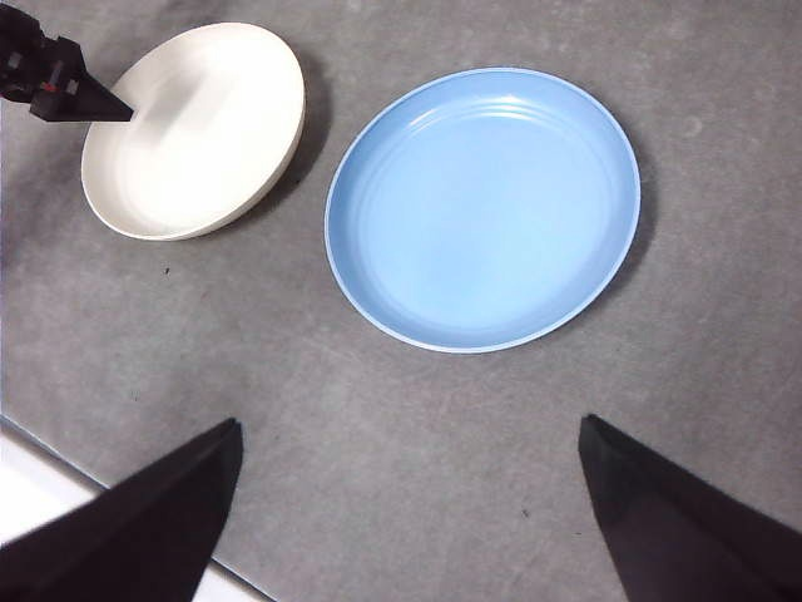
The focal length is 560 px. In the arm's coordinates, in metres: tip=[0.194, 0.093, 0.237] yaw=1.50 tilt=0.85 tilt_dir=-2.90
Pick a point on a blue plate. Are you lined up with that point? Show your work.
Blue plate: at (483, 206)
Where the gripper would land if lowered vertically: (536, 509)
Gap right in the picture ≈ -0.018 m
Gap up in the picture ≈ 0.190 m
Picture right, in the arm's axes = (cos(yaw), sin(yaw)) = (cos(1.50), sin(1.50)) = (0.071, 0.997)
Picture up, in the arm's axes = (-sin(yaw), cos(yaw)) = (-0.997, 0.071)
Move = gap right × picture right + gap up × picture up = -0.018 × (0.071, 0.997) + 0.190 × (-0.997, 0.071) = (-0.191, -0.004) m
New position = tip + move = (0.194, 0.093) + (-0.191, -0.004) = (0.003, 0.089) m
Distance to move = √((-0.191)² + (-0.004)²) = 0.191 m
Lined up (within 0.02 m)? 0.191 ≥ 0.02, so no
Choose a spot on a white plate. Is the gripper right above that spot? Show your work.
White plate: at (188, 124)
Where the gripper would land if lowered vertically: (536, 509)
Gap right in the picture ≈ -0.260 m
Gap up in the picture ≈ 0.304 m
Picture right, in the arm's axes = (cos(yaw), sin(yaw)) = (cos(1.50), sin(1.50)) = (0.071, 0.997)
Picture up, in the arm's axes = (-sin(yaw), cos(yaw)) = (-0.997, 0.071)
Move = gap right × picture right + gap up × picture up = -0.260 × (0.071, 0.997) + 0.304 × (-0.997, 0.071) = (-0.322, -0.238) m
New position = tip + move = (0.194, 0.093) + (-0.322, -0.238) = (-0.128, -0.145) m
Distance to move = √((-0.322)² + (-0.238)²) = 0.400 m
Lined up (within 0.02 m)? 0.400 ≥ 0.02, so no
